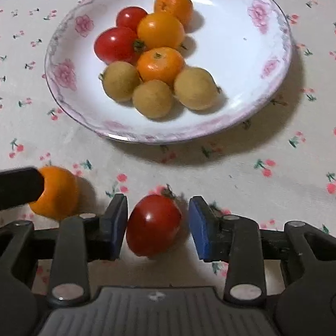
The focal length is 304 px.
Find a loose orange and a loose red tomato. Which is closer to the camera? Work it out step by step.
Loose orange: pixel (57, 191), depth ≈ 17.4 cm
Loose red tomato: pixel (153, 224), depth ≈ 13.5 cm
Compare the depths: 13.5 < 17.4
Closer to the camera: loose red tomato
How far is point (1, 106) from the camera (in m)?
0.249
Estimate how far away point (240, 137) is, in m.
0.200
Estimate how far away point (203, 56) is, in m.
0.234
